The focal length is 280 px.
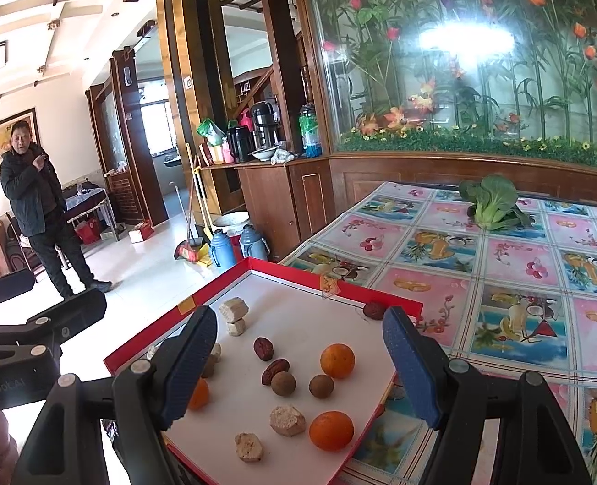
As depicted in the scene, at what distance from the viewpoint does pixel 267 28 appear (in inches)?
52.39

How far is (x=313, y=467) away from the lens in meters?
0.163

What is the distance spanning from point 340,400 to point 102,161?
16.043 ft

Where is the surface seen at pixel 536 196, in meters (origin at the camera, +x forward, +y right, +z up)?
(0.506, 0.586, 0.109)

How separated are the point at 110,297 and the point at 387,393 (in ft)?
7.611

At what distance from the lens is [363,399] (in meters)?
0.216

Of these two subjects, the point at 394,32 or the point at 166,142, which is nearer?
the point at 394,32

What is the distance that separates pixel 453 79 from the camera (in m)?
1.040

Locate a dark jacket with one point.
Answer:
(35, 195)

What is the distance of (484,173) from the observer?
3.547ft

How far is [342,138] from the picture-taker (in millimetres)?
1517

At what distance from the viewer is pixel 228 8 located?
290.4cm

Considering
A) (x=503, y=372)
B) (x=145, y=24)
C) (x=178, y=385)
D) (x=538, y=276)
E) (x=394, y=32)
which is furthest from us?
(x=145, y=24)

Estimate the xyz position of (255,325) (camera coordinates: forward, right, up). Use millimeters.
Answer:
(322, -50, -98)

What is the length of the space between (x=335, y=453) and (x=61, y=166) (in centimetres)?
500.2

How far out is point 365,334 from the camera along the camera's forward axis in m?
0.289

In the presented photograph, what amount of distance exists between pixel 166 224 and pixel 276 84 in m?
2.530

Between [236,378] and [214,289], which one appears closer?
[236,378]
